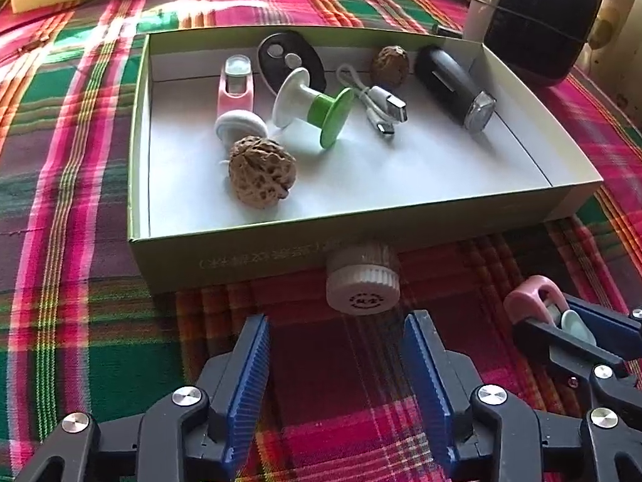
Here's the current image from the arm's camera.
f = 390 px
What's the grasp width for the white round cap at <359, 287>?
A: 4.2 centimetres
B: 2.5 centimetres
B
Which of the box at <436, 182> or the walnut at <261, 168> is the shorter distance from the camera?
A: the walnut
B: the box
A
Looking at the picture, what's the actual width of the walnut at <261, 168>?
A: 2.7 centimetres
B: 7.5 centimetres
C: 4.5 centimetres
A
